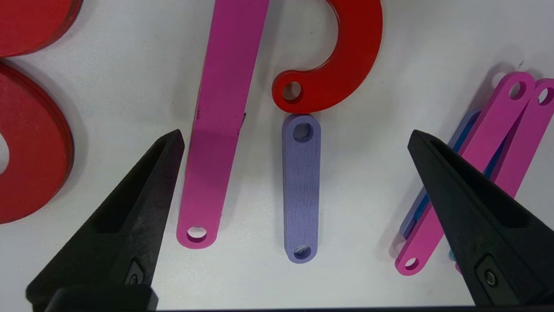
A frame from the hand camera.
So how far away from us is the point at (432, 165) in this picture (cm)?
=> 10.2 centimeters.
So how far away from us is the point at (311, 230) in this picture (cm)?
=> 16.1 centimeters.
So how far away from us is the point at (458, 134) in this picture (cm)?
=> 16.1 centimeters.
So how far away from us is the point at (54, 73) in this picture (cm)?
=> 11.5 centimeters.
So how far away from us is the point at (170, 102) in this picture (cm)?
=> 12.8 centimeters.
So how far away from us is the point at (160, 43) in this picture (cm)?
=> 11.8 centimeters.
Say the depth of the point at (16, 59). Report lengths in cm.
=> 11.1 centimeters.
